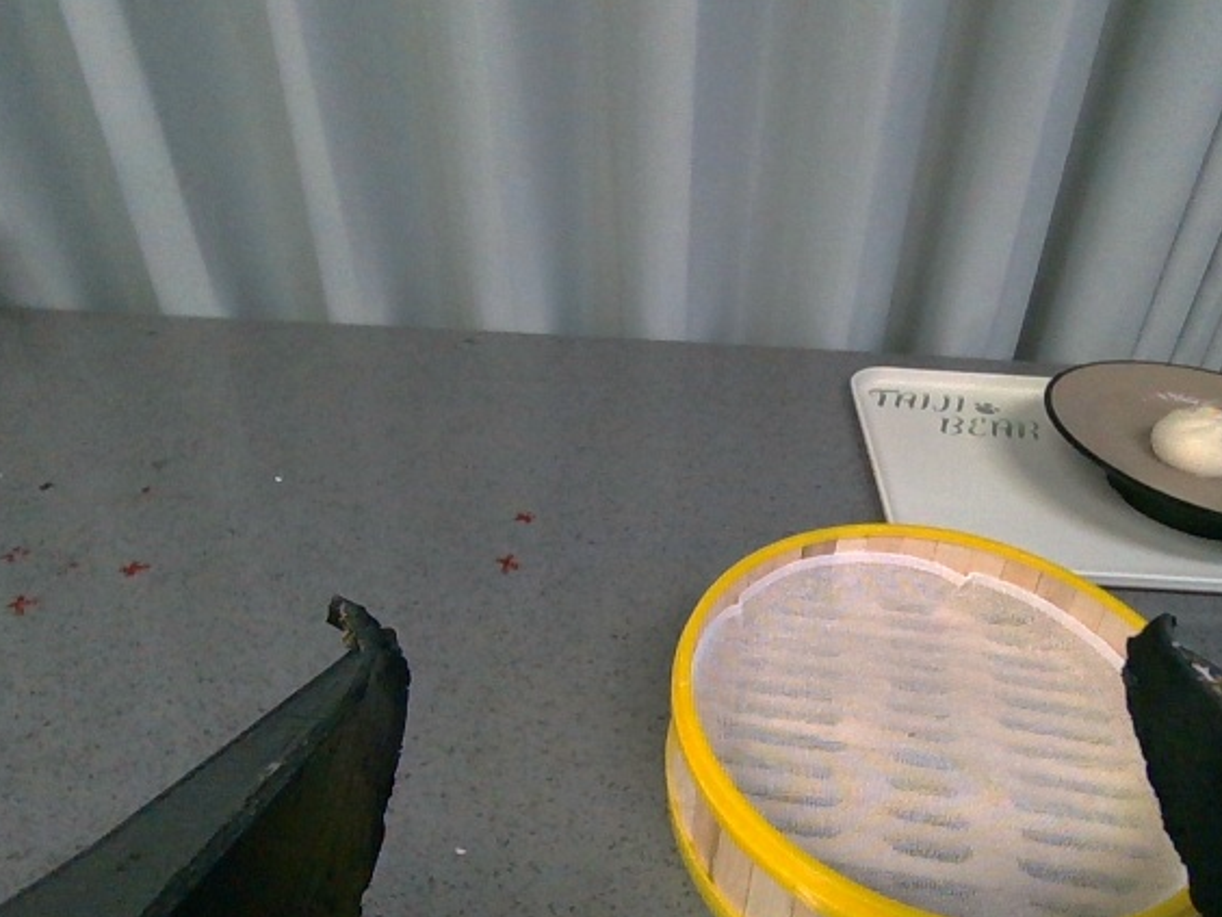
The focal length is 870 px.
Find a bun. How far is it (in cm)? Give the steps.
Location: (1197, 436)
Edges: (1200, 406), (1200, 475)
Apparent span = 475 - 406 = 69 px
True span ≈ 4.8 cm
Distance from the camera = focal length * true span / apparent span = 870 * 4.8 / 69 = 60.5 cm
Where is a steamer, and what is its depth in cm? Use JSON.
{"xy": [921, 748], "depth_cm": 36.9}
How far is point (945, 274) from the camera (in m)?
0.749
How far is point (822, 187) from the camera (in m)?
0.715
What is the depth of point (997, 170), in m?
0.683
